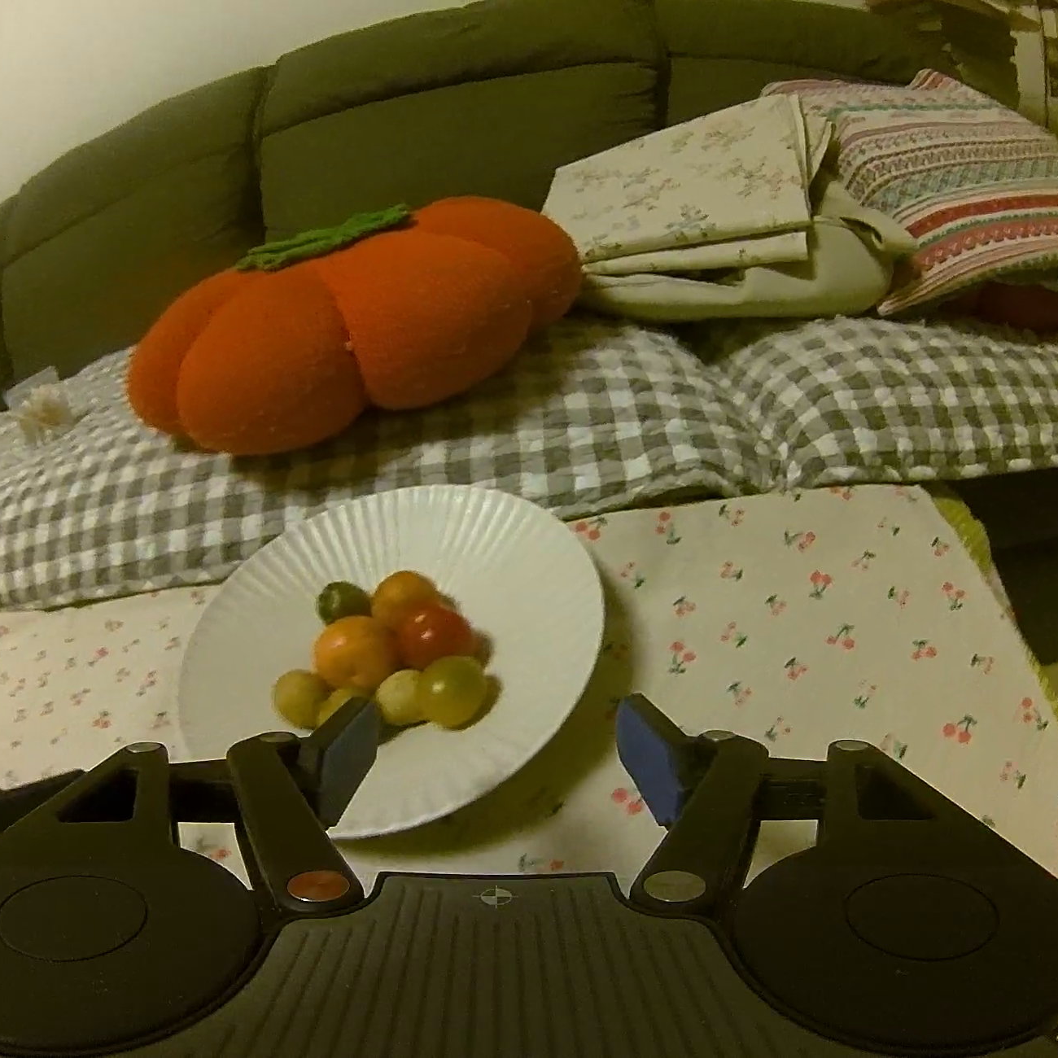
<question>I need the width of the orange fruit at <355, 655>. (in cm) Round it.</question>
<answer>4 centimetres</answer>
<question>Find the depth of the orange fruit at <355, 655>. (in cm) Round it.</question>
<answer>27 centimetres</answer>
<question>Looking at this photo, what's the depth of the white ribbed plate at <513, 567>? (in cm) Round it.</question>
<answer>31 centimetres</answer>
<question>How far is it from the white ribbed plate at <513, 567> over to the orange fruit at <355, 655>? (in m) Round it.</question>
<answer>0.09 metres</answer>
